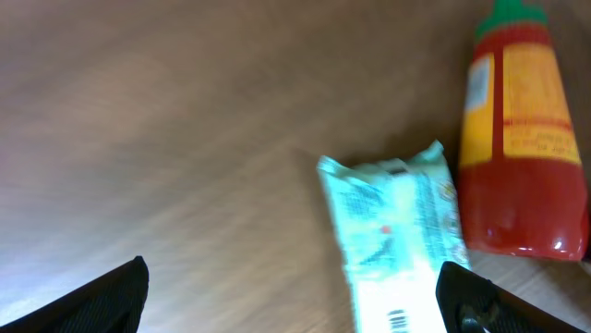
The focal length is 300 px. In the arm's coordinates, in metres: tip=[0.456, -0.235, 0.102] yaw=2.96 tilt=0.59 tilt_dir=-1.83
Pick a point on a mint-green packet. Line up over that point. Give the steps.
Mint-green packet: pixel (391, 197)
Spot straight below the gripper: (284, 243)
Gap right in the image ≈ 0.066 m
Gap up in the image ≈ 0.030 m
Image right, in the arm's axes = (cos(yaw), sin(yaw)) = (cos(2.96), sin(2.96)) = (-0.984, 0.181)
Image up, in the arm's axes = (-sin(yaw), cos(yaw)) = (-0.181, -0.984)
Move = gap right × image right + gap up × image up = 0.066 × (-0.984, 0.181) + 0.030 × (-0.181, -0.984) = (-0.070, -0.018) m
New position = tip + move = (0.456, -0.235) + (-0.070, -0.018) = (0.386, -0.253) m
Distance to move = √((-0.070)² + (-0.018)²) = 0.072 m
Lined up to begin with (within 0.02 m)? 0.072 ≥ 0.02, so no
